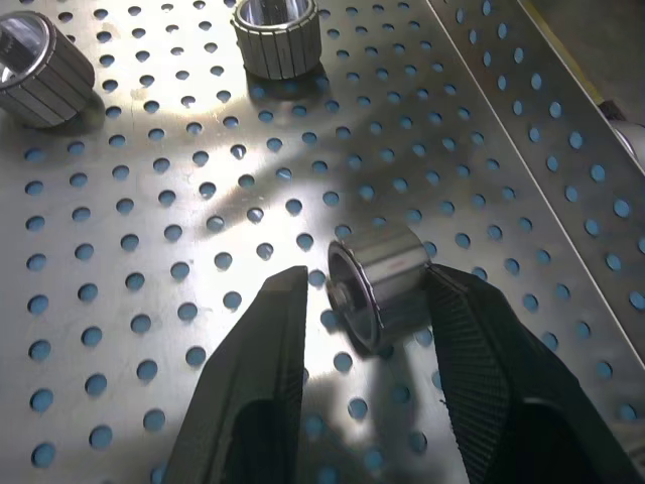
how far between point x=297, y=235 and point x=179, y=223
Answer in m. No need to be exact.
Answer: 0.04 meters.
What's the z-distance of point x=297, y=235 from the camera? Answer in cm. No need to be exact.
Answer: 14 centimeters.
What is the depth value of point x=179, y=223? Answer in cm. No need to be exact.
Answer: 13 centimeters.
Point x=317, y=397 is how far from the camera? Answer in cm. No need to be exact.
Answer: 12 centimeters.
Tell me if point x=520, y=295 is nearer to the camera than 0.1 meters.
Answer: No.
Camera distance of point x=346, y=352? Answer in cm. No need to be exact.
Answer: 12 centimeters.
